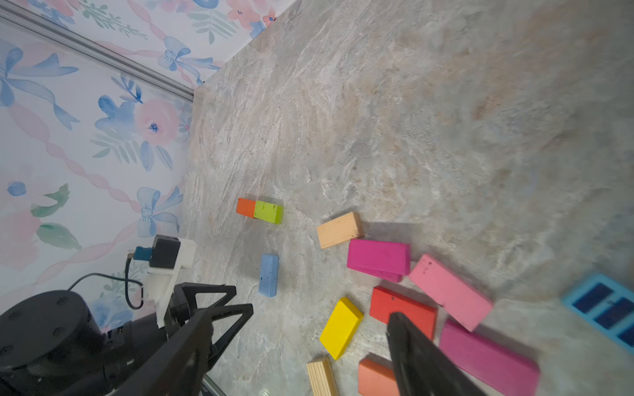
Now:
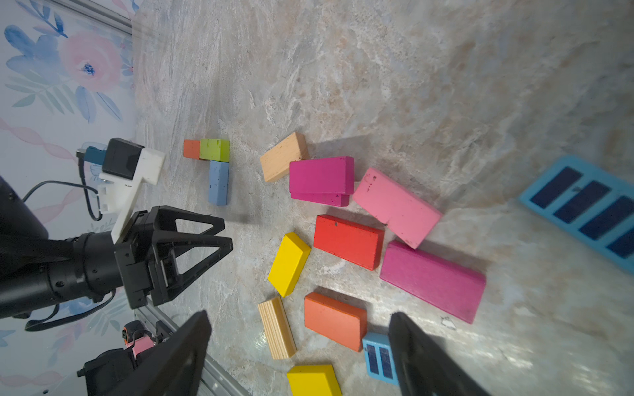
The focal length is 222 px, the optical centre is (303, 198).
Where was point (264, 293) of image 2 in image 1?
[311, 352]
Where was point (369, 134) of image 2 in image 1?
[420, 223]
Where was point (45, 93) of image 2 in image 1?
[117, 147]
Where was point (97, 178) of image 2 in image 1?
[145, 219]
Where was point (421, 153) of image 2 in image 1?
[470, 247]
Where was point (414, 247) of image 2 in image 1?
[470, 329]
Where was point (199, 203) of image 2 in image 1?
[246, 255]
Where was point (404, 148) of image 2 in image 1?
[454, 241]
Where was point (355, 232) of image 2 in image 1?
[412, 308]
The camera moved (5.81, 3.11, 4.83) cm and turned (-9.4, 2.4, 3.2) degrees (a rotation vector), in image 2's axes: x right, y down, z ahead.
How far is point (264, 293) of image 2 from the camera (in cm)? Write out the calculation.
Same point in image 1: (311, 352)
Lens distortion: small, but non-square pixels can throw off triangulation
Estimated depth ≈ 29.0 cm
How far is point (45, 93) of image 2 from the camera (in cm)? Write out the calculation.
Same point in image 1: (117, 147)
Lens distortion: small, but non-square pixels can throw off triangulation
Estimated depth ≈ 53.9 cm
